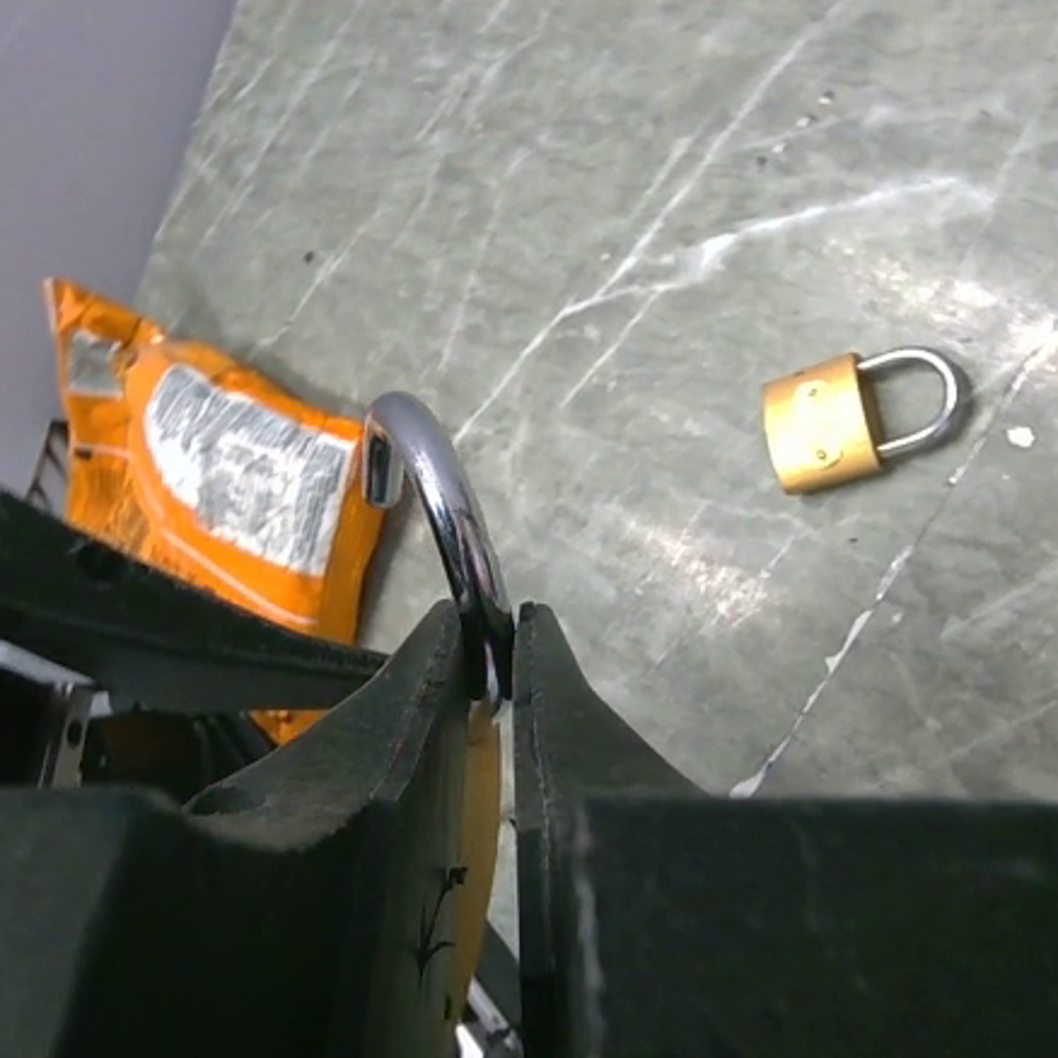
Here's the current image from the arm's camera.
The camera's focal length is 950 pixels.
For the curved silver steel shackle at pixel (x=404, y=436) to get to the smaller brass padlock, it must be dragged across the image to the right.
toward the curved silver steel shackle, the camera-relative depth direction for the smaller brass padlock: closer
